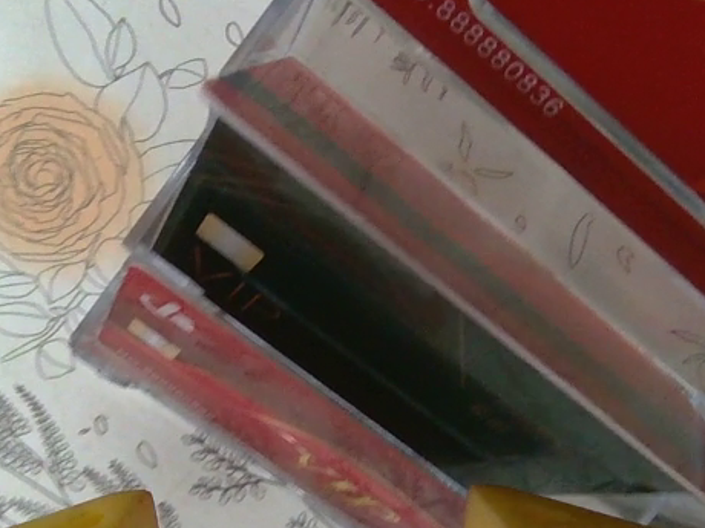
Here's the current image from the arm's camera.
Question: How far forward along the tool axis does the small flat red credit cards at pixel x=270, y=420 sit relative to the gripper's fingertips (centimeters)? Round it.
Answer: I'd say 3 centimeters.

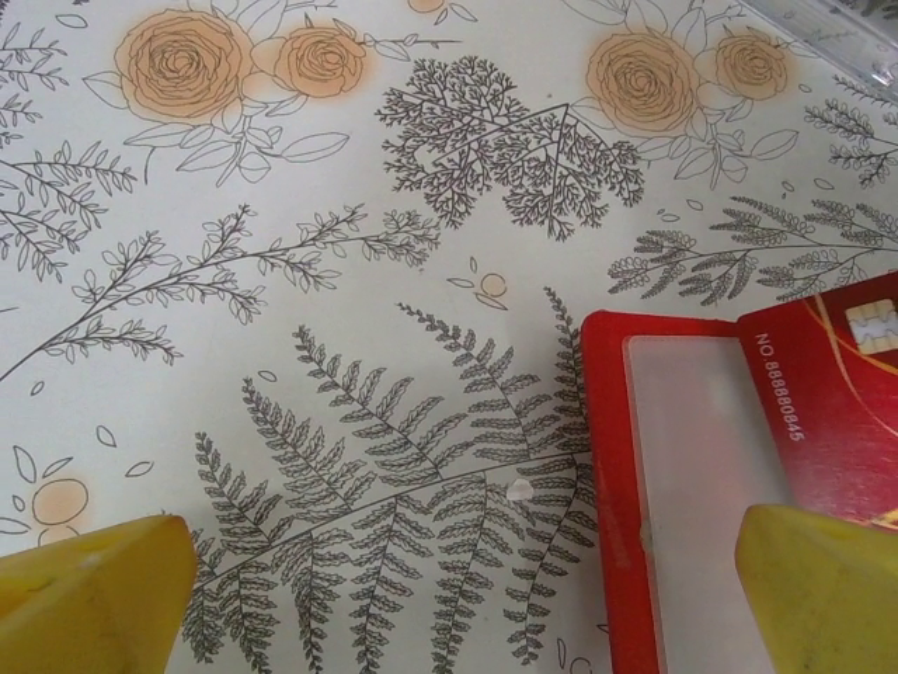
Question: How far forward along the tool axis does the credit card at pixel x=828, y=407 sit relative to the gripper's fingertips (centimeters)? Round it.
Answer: I'd say 4 centimeters.

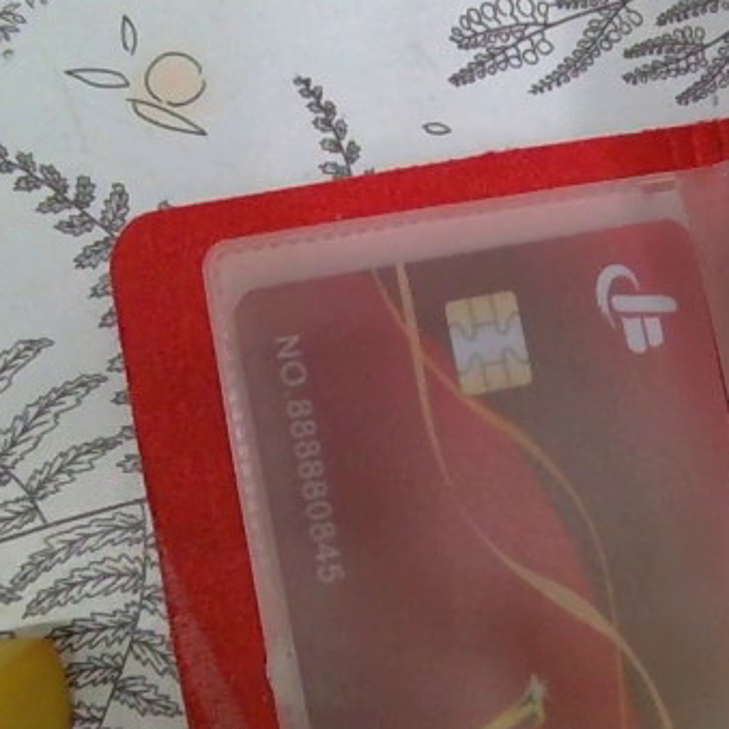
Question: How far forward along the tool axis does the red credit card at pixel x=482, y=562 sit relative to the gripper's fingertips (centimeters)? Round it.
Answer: I'd say 1 centimeter.

